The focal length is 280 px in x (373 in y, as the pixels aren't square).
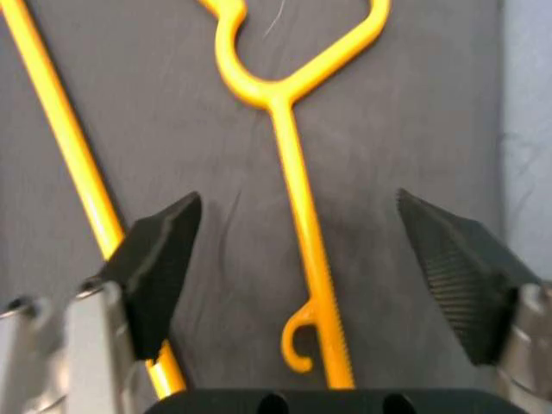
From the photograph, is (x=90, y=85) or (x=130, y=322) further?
(x=90, y=85)

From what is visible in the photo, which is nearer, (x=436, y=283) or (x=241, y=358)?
(x=436, y=283)

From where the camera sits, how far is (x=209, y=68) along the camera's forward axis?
172 millimetres

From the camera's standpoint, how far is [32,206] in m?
0.171

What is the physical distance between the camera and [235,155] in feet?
0.552

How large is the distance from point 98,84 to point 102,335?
0.151 m

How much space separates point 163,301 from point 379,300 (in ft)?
0.368

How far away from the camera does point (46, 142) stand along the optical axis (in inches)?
6.80

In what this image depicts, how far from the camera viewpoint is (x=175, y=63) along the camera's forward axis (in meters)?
0.173

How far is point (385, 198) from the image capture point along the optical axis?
161 millimetres

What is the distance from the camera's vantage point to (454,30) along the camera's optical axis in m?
0.165

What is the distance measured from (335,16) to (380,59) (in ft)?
0.110

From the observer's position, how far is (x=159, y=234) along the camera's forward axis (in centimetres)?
10.0

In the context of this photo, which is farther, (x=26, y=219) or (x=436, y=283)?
(x=26, y=219)

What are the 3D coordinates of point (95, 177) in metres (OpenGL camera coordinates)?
(-0.105, 0.014, -0.164)

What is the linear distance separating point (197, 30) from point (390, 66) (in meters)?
0.119

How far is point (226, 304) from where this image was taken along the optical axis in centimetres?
16.3

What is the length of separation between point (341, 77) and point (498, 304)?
122mm

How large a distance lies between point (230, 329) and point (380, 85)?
0.458ft

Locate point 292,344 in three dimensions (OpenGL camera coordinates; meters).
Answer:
(0.011, -0.058, -0.160)

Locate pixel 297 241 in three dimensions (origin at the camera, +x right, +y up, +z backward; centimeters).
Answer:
(1.4, -1.4, -16.3)
